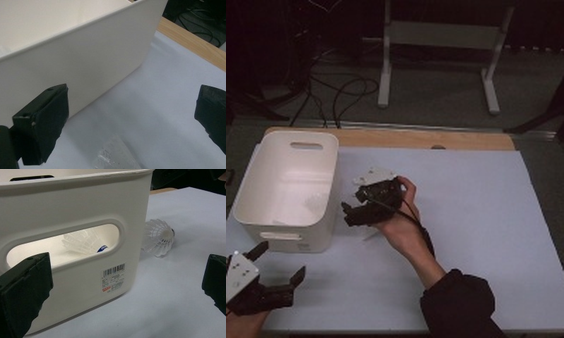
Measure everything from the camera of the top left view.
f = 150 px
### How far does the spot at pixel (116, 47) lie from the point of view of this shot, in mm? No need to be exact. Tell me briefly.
Maybe 163 millimeters.

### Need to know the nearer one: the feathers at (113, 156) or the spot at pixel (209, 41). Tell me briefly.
The feathers at (113, 156) is nearer the lens.

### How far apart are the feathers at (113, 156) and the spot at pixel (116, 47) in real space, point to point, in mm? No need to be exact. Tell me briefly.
It's about 136 millimeters.

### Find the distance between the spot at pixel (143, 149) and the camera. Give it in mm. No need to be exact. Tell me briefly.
Around 204 millimeters.

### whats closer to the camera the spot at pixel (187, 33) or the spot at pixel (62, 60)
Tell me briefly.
That's the spot at pixel (62, 60).

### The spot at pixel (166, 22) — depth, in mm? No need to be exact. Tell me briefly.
The camera is 418 millimeters from the spot at pixel (166, 22).

